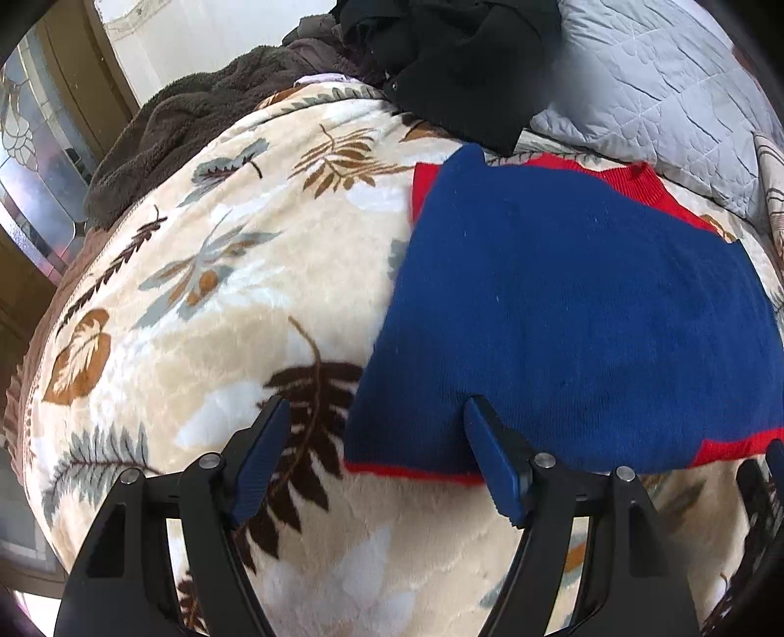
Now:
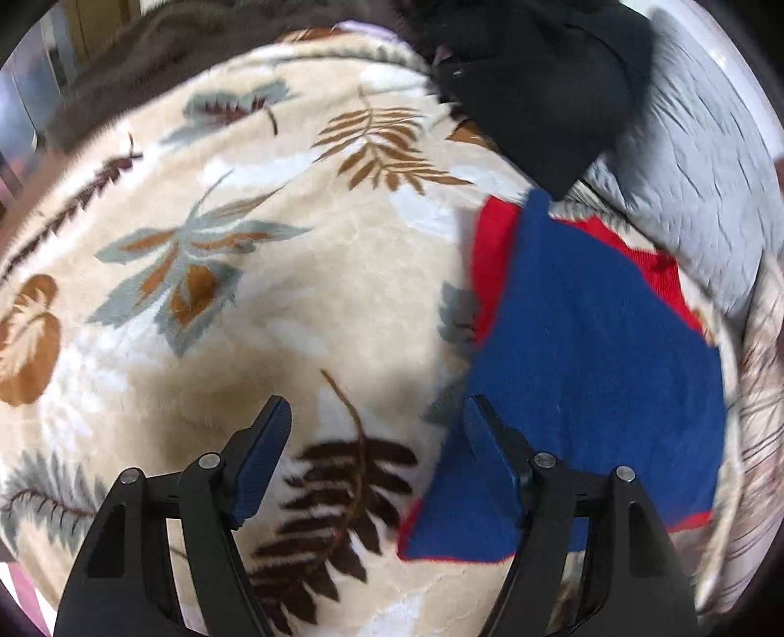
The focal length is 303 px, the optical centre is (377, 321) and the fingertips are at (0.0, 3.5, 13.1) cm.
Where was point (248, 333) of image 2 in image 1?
[234, 299]
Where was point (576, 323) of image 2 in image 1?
[520, 243]
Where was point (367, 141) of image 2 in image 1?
[324, 161]
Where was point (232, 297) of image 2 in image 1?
[227, 282]
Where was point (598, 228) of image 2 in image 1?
[548, 161]
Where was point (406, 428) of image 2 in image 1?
[357, 351]
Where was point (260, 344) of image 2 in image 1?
[242, 304]
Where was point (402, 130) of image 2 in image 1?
[355, 145]
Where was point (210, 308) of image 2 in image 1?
[212, 292]
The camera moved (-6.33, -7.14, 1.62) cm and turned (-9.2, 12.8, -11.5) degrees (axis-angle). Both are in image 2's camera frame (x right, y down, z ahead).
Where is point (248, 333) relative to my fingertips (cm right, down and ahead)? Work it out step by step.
Match in image 1: (234, 299)
Lens distortion: small
Corrected for the turn = (234, 299) rotated by (9.2, -12.8, 11.5) degrees = (147, 201)
Parallax in y = 201 - 333 = -132 px
Pixels from centre = 201 - 321 = -120 px
Depth = (focal length * move down - pixels from centre * move ahead) / parallax = (303 * (-7.14) - (-120) * 1.62) / (-132) = (-2163.42 - (-194.4)) / (-132) = -1969.02 / (-132) = 14.9 cm
Right of the camera ≈ -6.8 cm
Down from the camera ≈ 0.7 cm
Offset = (right, down, depth) - fingertips = (-6.8, 0.7, 14.9) - (0.0, 3.5, 13.1) = (-6.8, -2.8, 1.8) cm
Between the fingers? no
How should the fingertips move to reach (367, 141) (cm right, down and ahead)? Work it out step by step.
Match in image 1: (324, 161)
Lens distortion: noticeable, but triangulation still works here
Corrected for the turn = (324, 161) rotated by (9.2, -12.8, 11.5) degrees = (285, 64)
Parallax in x = 285 - 367 = -82 px
Pixels from centre = 285 - 377 = -92 px
Depth = (focal length * move right - pixels from centre * move ahead) / parallax = (303 * (-6.33) - (-92) * 1.62) / (-82) = (-1917.99 - (-149.04)) / (-82) = -1768.95 / (-82) = 21.6 cm
Right of the camera ≈ -0.8 cm
Down from the camera ≈ -14.6 cm
Offset = (right, down, depth) - fingertips = (-0.8, -14.6, 21.6) - (0.0, 3.5, 13.1) = (-0.8, -18.1, 8.5) cm
Between the fingers? no
